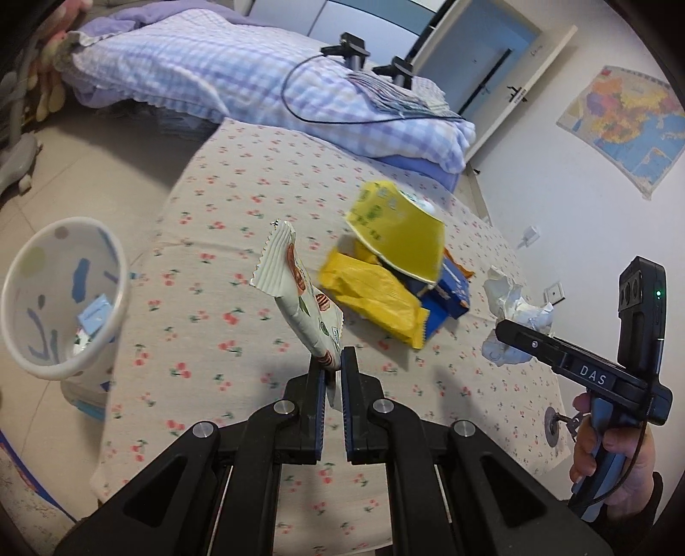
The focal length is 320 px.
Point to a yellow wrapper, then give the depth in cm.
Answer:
(373, 300), 25.9 cm

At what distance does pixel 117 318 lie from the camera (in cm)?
18.6

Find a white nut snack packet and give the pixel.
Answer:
(300, 295)

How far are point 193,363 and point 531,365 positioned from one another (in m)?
0.56

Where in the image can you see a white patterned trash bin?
(64, 300)

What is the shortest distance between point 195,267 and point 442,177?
1.711 feet

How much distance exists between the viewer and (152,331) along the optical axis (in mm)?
190

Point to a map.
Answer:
[621, 124]

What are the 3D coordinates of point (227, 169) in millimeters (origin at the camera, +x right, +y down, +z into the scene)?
(-152, -171, 326)

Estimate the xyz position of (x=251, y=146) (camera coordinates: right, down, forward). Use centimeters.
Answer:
(-13.7, -23.6, 37.3)

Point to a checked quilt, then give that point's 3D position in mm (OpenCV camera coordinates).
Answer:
[214, 77], at (-285, -504, 429)

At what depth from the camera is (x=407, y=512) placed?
1.44 inches

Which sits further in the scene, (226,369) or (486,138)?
(486,138)

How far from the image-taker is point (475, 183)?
1670 mm

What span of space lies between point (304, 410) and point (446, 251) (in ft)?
1.27

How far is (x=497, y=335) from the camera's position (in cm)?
23.1

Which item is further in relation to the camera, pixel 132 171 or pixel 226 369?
pixel 132 171

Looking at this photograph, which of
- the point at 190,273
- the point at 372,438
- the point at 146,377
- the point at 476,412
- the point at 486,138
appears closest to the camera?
the point at 372,438

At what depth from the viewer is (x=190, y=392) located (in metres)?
0.18

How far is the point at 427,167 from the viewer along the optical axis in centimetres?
50.0

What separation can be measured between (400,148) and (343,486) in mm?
526

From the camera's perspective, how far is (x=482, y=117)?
1873 millimetres
